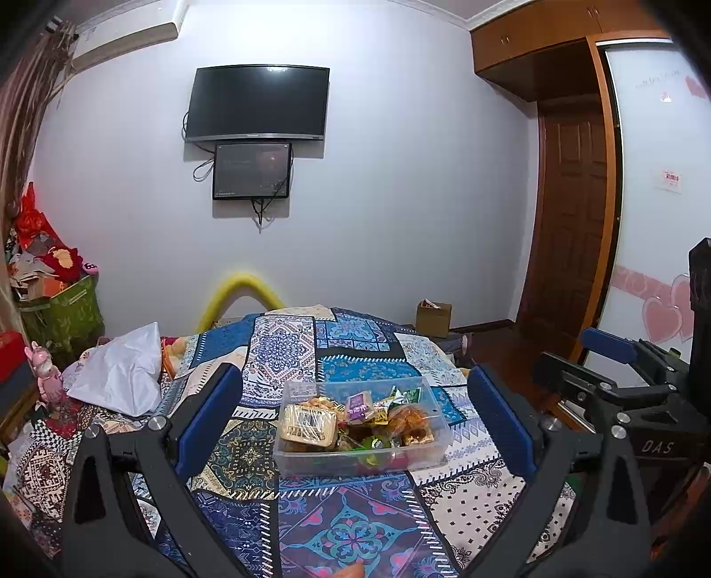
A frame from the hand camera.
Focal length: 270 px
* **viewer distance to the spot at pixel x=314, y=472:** 0.3 m
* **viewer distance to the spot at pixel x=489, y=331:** 2.1 m
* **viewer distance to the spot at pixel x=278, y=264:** 1.4 m
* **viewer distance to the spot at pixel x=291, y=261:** 1.5 m
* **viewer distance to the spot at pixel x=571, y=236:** 1.5 m
